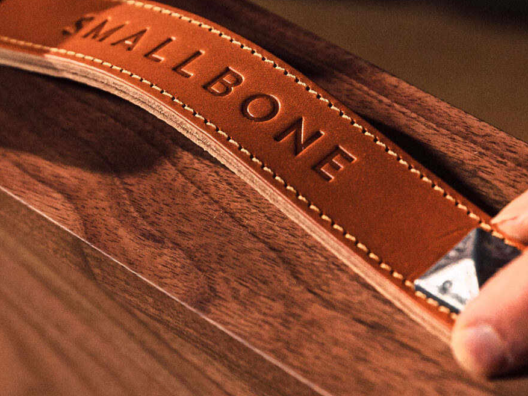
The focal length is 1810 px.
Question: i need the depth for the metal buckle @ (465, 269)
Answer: About 46.3 cm from the camera.

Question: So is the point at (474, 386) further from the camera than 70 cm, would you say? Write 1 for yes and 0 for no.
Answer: 0

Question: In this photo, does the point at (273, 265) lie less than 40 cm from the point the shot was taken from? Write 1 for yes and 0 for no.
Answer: 0

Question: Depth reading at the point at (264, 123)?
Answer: Maybe 50.0 cm.

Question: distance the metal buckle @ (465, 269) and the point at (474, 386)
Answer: 3.2 cm

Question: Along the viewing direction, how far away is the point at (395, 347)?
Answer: 46.2 cm from the camera.

